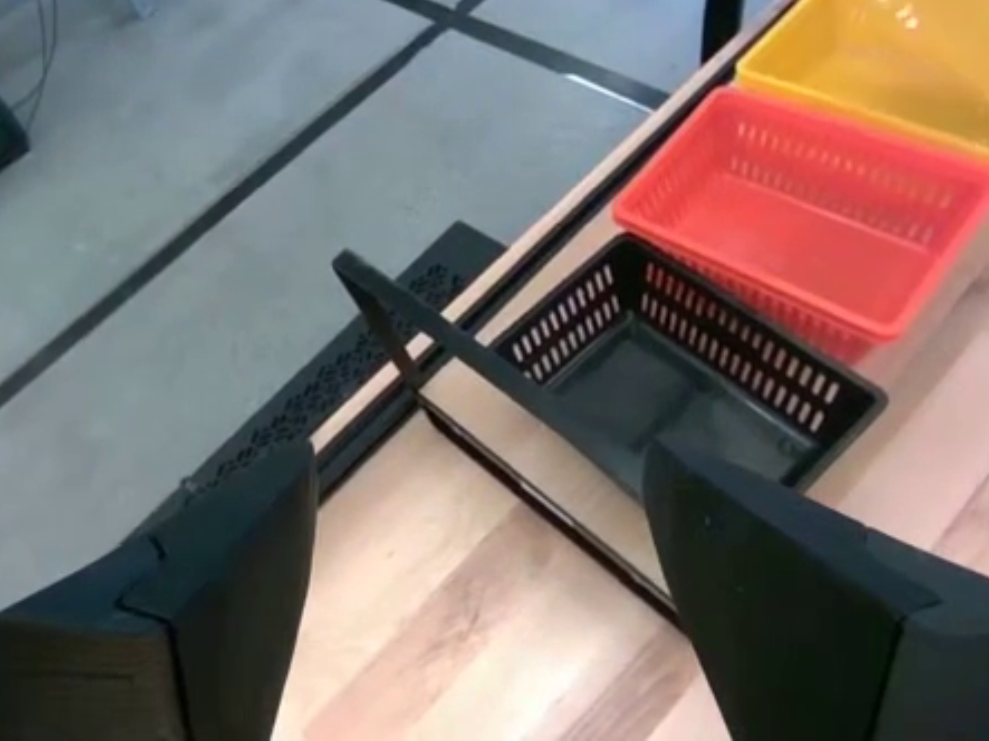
1. Which way is the red basket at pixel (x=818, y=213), left or right of the gripper jaws? Tell me briefly.
Right for the red basket.
2. Please report the distance between the lens and the red basket. Tell me briefly.
436 mm, roughly.
